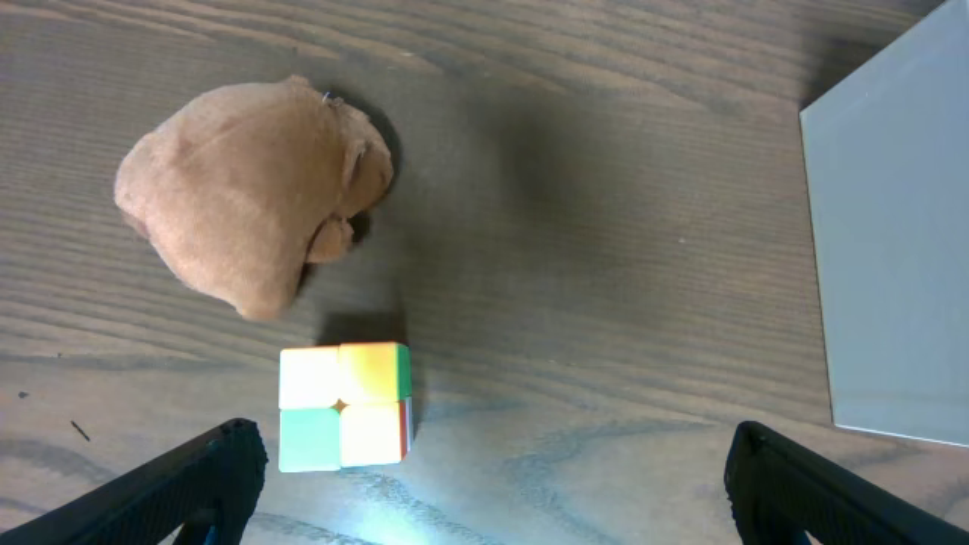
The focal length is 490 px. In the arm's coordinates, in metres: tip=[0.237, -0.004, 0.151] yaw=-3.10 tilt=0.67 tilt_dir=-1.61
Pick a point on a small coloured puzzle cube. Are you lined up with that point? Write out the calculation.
Small coloured puzzle cube: pixel (344, 383)
Spot straight below the gripper: (464, 406)
Error right in the image ≈ -0.052 m
Error up in the image ≈ 0.011 m
Image right, in the arm's axes = (cos(yaw), sin(yaw)) = (cos(-3.10), sin(-3.10)) = (-0.999, -0.042)
Image up, in the arm's axes = (-sin(yaw), cos(yaw)) = (0.042, -0.999)
Move = error right · image right + error up · image up = -0.052 · (-0.999, -0.042) + 0.011 · (0.042, -0.999) = (0.052, -0.009) m
Target = tip + move = (0.237, -0.004) + (0.052, -0.009) = (0.289, -0.013) m
Distance to move = √(0.052² + (-0.009)²) = 0.053 m
Lined up (within 0.02 m)? 0.053 ≥ 0.02, so no
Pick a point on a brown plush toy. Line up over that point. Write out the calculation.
Brown plush toy: pixel (247, 180)
Spot straight below the gripper: (464, 406)
Error right in the image ≈ -0.087 m
Error up in the image ≈ 0.086 m
Image right, in the arm's axes = (cos(yaw), sin(yaw)) = (cos(-3.10), sin(-3.10)) = (-0.999, -0.042)
Image up, in the arm's axes = (-sin(yaw), cos(yaw)) = (0.042, -0.999)
Move = error right · image right + error up · image up = -0.087 · (-0.999, -0.042) + 0.086 · (0.042, -0.999) = (0.091, -0.082) m
Target = tip + move = (0.237, -0.004) + (0.091, -0.082) = (0.328, -0.086) m
Distance to move = √(0.091² + (-0.082)²) = 0.122 m
Lined up already (within 0.02 m)? 0.122 ≥ 0.02, so no
